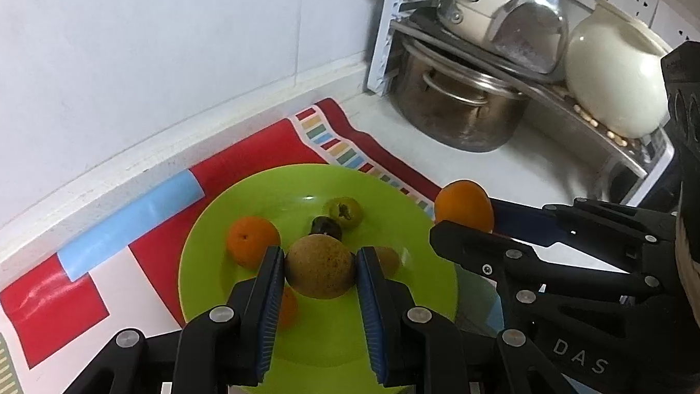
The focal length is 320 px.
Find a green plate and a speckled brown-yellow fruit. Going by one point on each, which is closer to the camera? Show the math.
Green plate: at (319, 371), depth ≈ 18.6 cm
Speckled brown-yellow fruit: at (319, 263), depth ≈ 10.7 cm
Depths: 10.7 < 18.6
Closer to the camera: speckled brown-yellow fruit
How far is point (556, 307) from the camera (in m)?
0.070
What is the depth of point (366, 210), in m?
0.291
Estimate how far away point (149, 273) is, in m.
0.230
